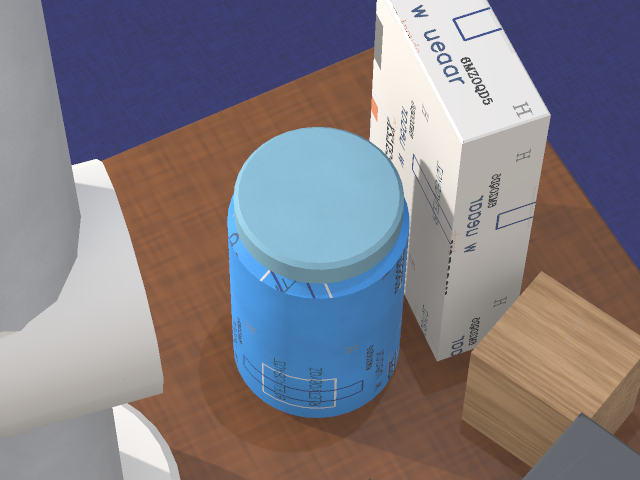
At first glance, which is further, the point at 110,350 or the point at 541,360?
the point at 541,360

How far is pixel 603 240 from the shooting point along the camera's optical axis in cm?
104.2

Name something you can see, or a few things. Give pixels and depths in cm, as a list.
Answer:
- jar (317, 271): 88.0 cm
- box (458, 160): 86.6 cm

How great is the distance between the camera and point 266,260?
2.909ft

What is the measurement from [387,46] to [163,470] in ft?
0.678

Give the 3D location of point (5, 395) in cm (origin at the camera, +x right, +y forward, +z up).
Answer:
(-11.0, 75.8, -5.4)

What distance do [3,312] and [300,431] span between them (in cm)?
27.2

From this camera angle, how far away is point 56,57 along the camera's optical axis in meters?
2.163

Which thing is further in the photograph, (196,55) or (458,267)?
(196,55)

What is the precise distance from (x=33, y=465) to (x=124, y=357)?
0.086 metres

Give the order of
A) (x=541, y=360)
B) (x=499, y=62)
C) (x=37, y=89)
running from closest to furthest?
1. (x=37, y=89)
2. (x=499, y=62)
3. (x=541, y=360)

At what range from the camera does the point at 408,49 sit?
2.902 feet

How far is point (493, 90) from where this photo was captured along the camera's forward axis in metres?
0.867

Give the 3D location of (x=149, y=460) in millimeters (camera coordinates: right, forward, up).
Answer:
(-74, 938, -96)

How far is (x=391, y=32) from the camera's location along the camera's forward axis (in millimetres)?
901

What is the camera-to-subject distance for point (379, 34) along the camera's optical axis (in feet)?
3.017

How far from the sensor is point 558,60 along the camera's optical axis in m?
2.167

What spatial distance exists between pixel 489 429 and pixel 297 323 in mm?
120
